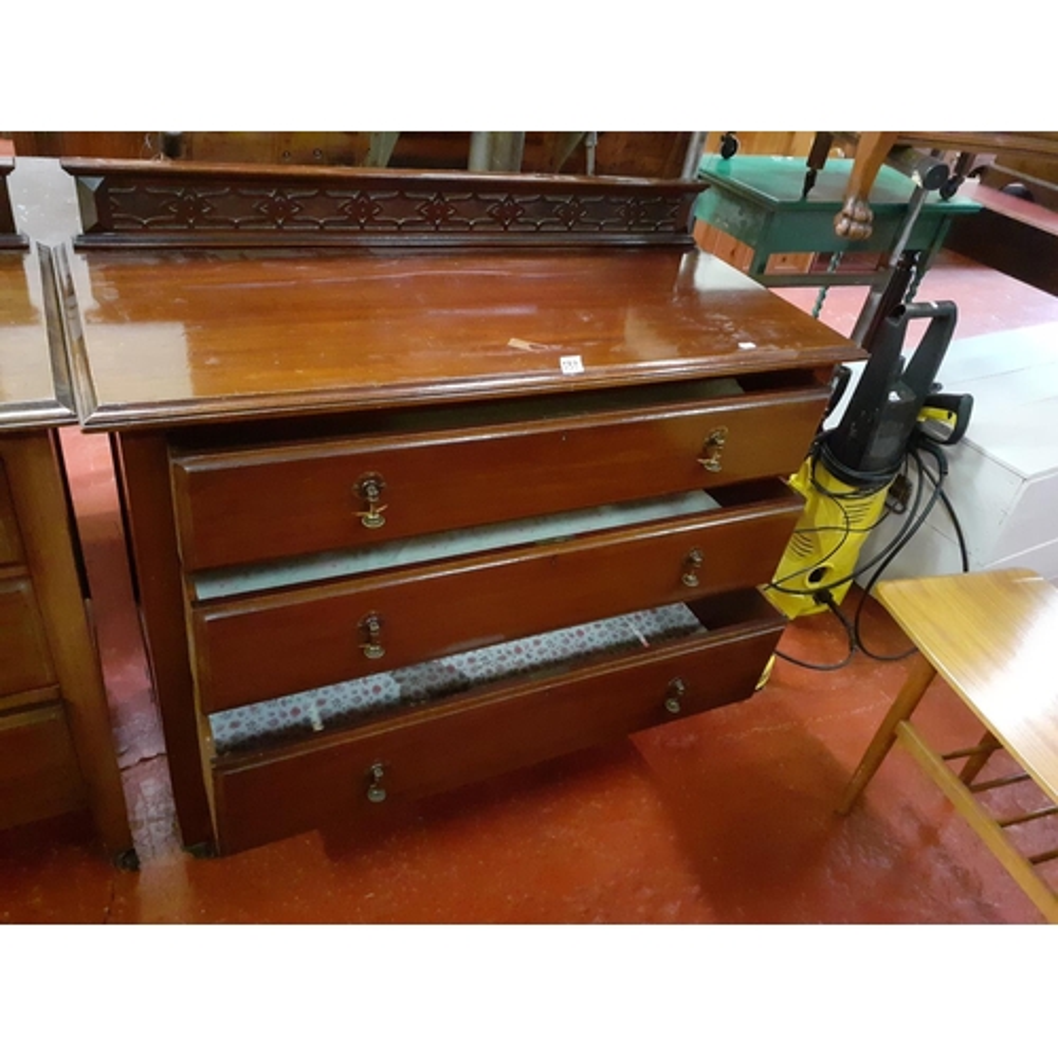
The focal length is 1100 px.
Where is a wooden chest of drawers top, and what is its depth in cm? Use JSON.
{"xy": [409, 326], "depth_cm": 147.4}
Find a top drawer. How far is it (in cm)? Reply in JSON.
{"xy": [477, 470], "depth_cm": 145.9}
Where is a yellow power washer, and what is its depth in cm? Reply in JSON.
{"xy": [866, 458], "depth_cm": 221.2}
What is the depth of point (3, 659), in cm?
142.7
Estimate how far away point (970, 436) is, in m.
2.310
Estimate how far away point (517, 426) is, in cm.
145.6
